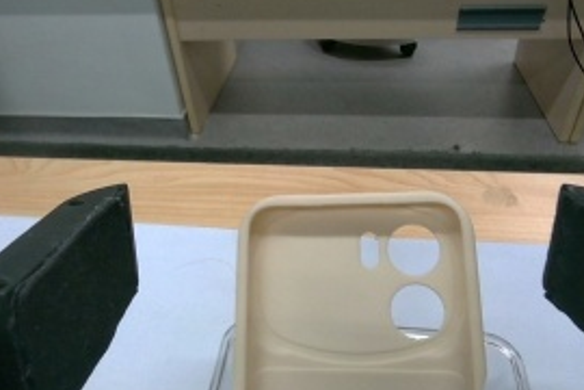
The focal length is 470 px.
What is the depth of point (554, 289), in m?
0.093
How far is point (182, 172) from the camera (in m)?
0.395
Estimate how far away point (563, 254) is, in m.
0.091
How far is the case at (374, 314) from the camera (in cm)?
15.5
